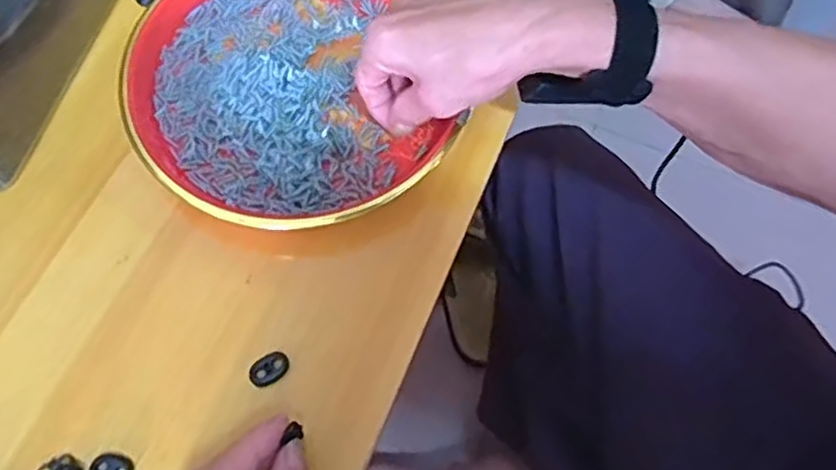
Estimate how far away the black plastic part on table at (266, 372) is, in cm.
39.9
